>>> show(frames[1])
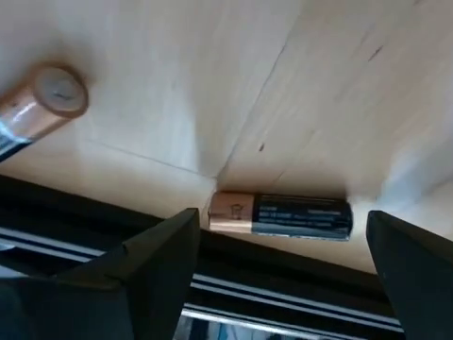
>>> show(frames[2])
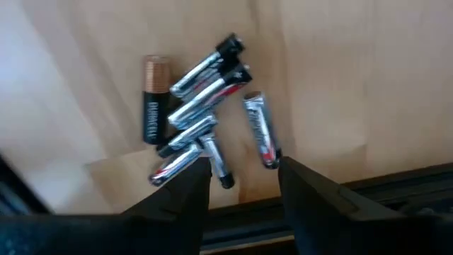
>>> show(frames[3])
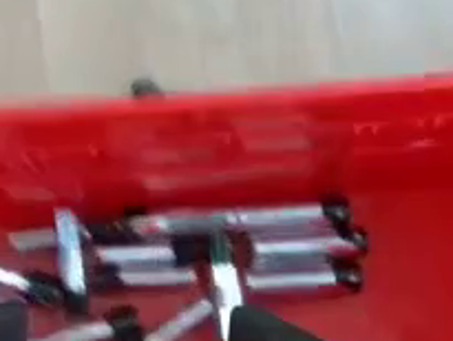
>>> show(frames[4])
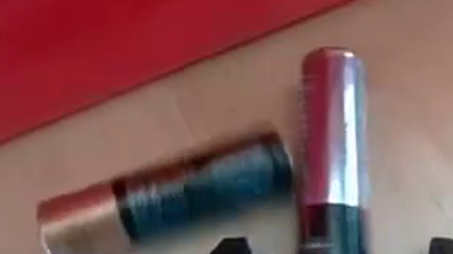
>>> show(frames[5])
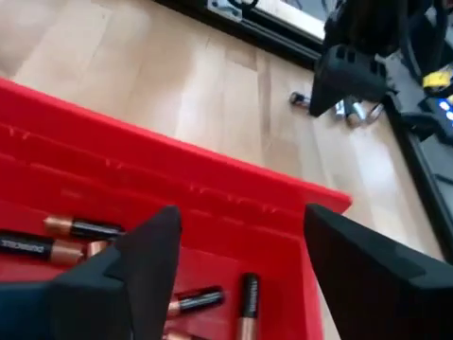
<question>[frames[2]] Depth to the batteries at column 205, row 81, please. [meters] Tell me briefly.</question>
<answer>Maybe 0.118 m.</answer>
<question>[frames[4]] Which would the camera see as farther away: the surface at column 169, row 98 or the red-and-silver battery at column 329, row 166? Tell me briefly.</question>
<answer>That's the surface at column 169, row 98.</answer>
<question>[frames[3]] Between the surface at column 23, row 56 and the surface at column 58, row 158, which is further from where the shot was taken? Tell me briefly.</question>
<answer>It would be the surface at column 23, row 56.</answer>
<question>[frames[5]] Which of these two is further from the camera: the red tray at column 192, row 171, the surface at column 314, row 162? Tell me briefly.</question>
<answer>The surface at column 314, row 162.</answer>
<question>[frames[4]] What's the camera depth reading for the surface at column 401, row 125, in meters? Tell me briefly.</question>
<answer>Its depth is about 0.113 m.</answer>
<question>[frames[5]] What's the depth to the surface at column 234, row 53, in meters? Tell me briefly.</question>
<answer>Maybe 0.409 m.</answer>
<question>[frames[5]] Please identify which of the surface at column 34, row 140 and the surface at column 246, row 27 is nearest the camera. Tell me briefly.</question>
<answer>The surface at column 34, row 140.</answer>
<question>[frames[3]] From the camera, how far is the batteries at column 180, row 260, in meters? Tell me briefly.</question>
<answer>Depth: 0.303 m.</answer>
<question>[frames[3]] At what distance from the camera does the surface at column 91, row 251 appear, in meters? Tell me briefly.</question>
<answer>It's roughly 0.294 m from the lens.</answer>
